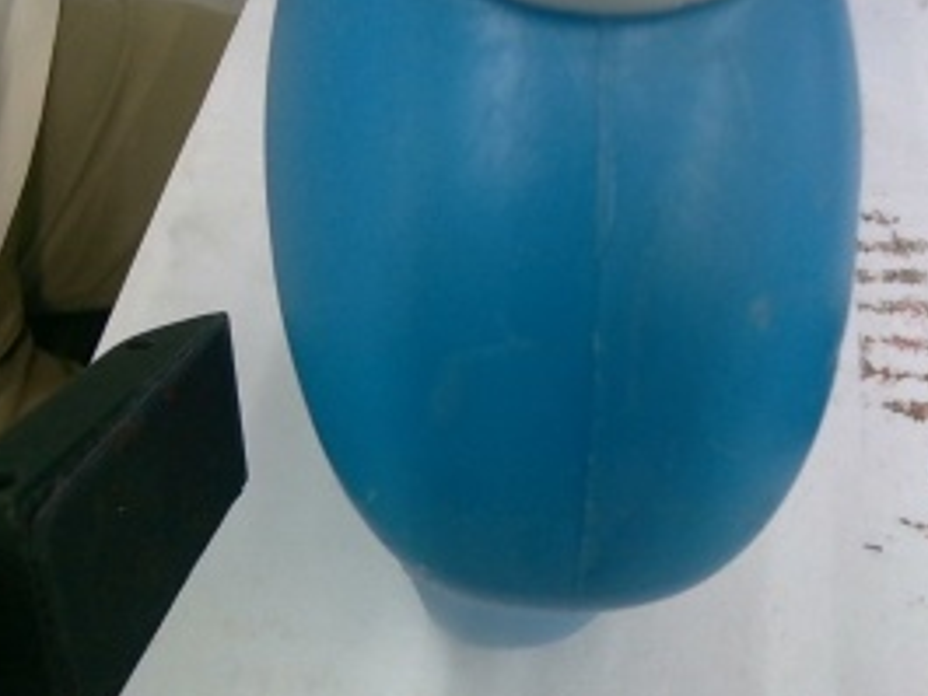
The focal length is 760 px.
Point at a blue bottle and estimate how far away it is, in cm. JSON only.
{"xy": [562, 176], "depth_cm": 5.0}
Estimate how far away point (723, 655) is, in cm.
19.2
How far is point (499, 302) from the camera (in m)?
0.05
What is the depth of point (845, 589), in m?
0.20
